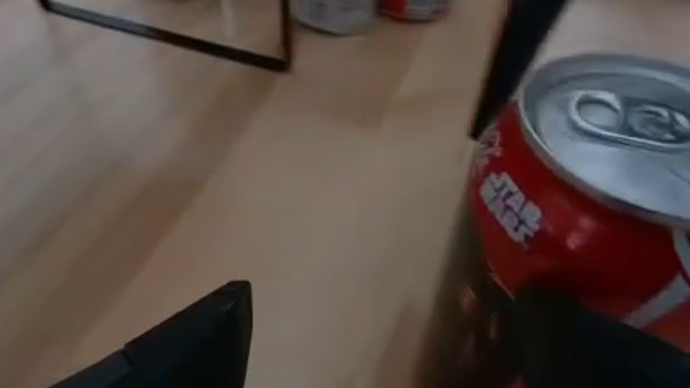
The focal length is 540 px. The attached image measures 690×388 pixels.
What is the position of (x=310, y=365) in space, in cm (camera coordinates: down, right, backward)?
(6.4, -1.3, -20.0)

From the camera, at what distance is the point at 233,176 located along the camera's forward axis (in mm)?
272

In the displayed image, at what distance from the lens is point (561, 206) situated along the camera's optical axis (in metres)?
0.102

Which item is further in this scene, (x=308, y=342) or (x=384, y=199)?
(x=384, y=199)

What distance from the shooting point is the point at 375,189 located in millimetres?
269

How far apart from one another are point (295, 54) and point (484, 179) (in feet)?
0.865

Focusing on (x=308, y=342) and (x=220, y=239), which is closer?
(x=308, y=342)

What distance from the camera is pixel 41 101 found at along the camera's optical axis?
0.312 metres

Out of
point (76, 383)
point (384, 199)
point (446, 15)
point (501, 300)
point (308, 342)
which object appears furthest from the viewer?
point (446, 15)

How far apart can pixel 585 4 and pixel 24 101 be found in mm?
397

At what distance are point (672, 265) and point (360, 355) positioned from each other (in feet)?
0.421

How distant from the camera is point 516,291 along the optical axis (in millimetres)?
109

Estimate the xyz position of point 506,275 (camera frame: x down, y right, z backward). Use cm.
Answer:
(1.7, 3.4, -11.3)

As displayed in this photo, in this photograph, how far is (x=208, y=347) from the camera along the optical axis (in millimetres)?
78

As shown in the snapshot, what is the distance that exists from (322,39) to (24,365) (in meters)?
0.265

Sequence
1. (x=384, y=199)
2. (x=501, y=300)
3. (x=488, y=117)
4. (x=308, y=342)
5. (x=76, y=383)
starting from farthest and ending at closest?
1. (x=384, y=199)
2. (x=308, y=342)
3. (x=488, y=117)
4. (x=501, y=300)
5. (x=76, y=383)

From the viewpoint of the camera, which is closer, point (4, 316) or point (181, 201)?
point (4, 316)

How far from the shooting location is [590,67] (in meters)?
0.121

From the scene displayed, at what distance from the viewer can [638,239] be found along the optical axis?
97 mm

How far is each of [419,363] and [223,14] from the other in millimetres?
297

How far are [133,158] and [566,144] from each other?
23.2 cm

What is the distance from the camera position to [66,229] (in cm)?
24.3

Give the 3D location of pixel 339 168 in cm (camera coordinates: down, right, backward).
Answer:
(-1.3, -0.3, -27.9)
